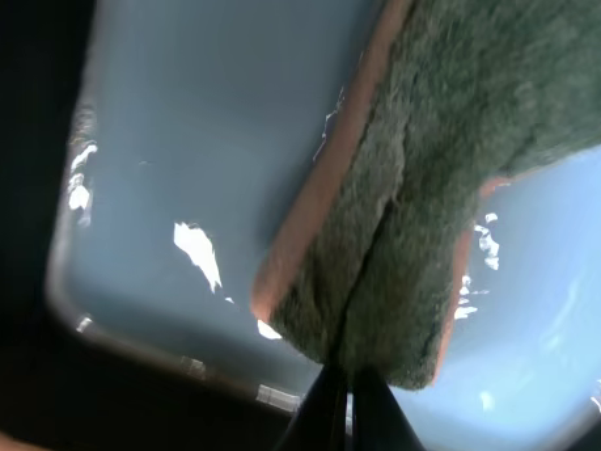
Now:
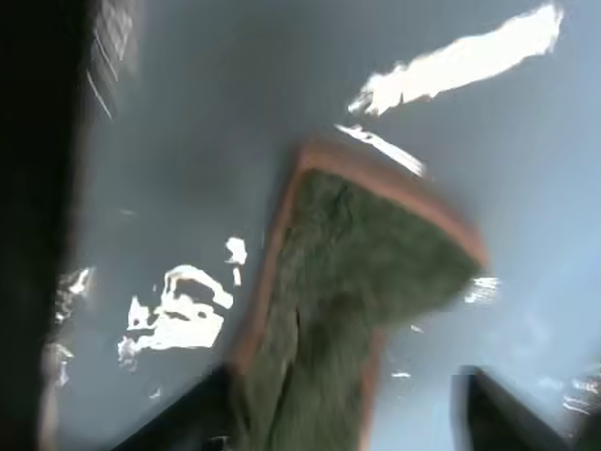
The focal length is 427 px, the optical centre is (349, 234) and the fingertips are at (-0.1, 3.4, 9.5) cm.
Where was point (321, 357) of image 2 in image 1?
[433, 199]
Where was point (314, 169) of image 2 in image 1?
out of view
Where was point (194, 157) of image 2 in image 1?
out of view
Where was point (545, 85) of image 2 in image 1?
out of view
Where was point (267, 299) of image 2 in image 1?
[361, 123]
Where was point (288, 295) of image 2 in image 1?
[396, 109]
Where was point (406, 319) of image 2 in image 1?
[545, 163]
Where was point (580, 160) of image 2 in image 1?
out of view
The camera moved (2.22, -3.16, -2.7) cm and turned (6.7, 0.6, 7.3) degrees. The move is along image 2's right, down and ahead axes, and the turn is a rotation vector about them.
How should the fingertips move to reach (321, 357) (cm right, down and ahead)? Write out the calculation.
Same point in image 1: (433, 199)
Lens distortion: small
Without the rotation = (433, 199) rotated by (-6.7, -0.6, -7.3) degrees = (426, 239)
Parallax in y = 239 - 357 = -118 px
Pixels from centre = 239 - 234 = 5 px
Depth = (focal length · move down - pixels from centre · move ahead) / parallax = (427 · (-3.16) - 5 · (-2.7)) / (-118) = (-1349.32 - (-13.5)) / (-118) = -1335.82 / (-118) = 11.3 cm
Right of the camera = (x - centre x) · depth / focal length = (321 - 349) · 11.3 / 427 = -0.7 cm
Down from the camera = (y - centre y) · depth / focal length = (357 - 234) · 11.3 / 427 = 3.3 cm
From the fingertips = (right, down, depth) - fingertips = (-0.7, 3.3, 11.3) - (-0.1, 3.4, 9.5) = (-0.6, -0.1, 1.8) cm
Would the fingertips close on that exact spot? no
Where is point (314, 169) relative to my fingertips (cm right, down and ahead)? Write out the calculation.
Same point in image 1: out of view, so can't triangulate
Estimated depth ≈ 10.1 cm
Right of the camera = (x - centre x) · depth / focal length = (314 - 349) · 10.1 / 427 = -0.8 cm
Down from the camera = (y - centre y) · depth / focal length = (169 - 234) · 10.1 / 427 = -1.5 cm
From the fingertips = (right, down, depth) - fingertips = (-0.8, -1.5, 10.1) - (-0.1, 3.4, 9.5) = (-0.7, -4.9, 0.6) cm
Would the fingertips close on that exact spot? no
